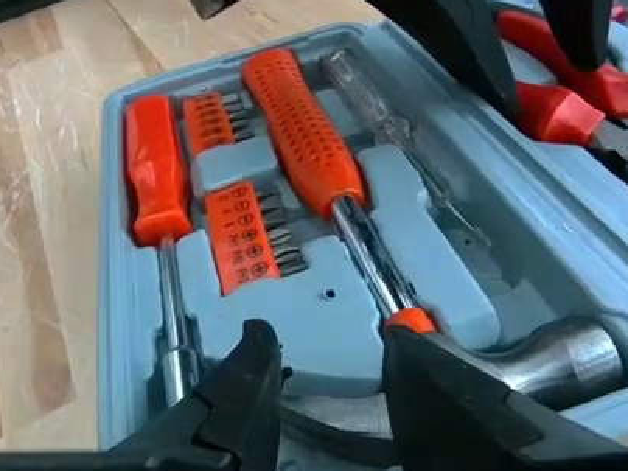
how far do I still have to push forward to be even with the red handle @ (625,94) Roughly 6.1 cm.
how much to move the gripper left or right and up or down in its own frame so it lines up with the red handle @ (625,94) Right by 8.8 cm, up by 5.1 cm.
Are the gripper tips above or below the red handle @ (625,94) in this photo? Below.
